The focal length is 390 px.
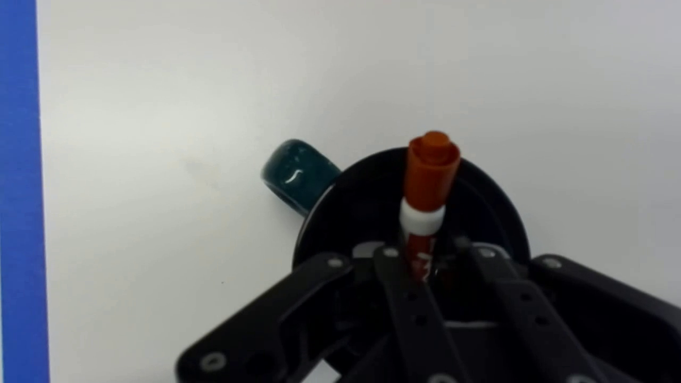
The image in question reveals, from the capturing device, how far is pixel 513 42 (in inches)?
10.81

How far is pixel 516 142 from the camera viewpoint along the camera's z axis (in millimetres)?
268

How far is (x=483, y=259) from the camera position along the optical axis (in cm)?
12.4

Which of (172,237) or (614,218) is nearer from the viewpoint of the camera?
(172,237)

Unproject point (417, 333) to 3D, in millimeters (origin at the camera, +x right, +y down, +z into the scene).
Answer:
(16, 30, 84)

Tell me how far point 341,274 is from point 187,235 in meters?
0.150

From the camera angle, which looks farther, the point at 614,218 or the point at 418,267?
the point at 614,218

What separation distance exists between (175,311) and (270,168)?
116mm

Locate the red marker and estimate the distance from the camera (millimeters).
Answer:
(429,183), 125 millimeters

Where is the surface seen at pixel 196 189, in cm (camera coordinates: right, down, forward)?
(-8.8, -0.2, 23.6)

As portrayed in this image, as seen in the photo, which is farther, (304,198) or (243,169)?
(243,169)

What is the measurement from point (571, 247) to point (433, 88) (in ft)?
0.470

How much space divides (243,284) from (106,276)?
77 mm

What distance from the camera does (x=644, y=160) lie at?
280 mm

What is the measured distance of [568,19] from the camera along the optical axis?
0.282 m

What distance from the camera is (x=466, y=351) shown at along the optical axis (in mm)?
88

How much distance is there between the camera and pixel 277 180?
0.174 m

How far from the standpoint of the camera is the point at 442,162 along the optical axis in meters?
0.124
